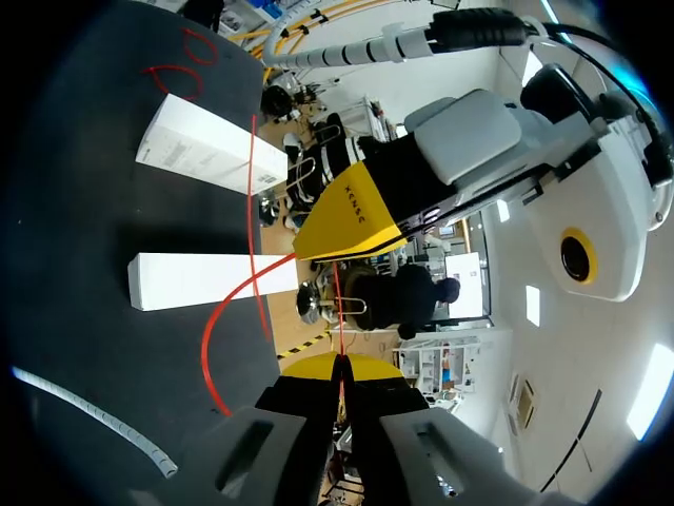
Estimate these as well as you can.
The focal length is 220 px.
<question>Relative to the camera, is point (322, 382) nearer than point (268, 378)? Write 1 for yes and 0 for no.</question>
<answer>1</answer>
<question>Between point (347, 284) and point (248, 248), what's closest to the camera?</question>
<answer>Point (248, 248)</answer>
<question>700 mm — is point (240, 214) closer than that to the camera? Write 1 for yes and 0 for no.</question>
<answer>1</answer>
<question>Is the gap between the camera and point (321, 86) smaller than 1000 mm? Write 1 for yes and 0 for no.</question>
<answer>0</answer>
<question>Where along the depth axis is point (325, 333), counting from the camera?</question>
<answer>2058 mm</answer>
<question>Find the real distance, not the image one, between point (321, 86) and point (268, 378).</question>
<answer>3064 mm</answer>
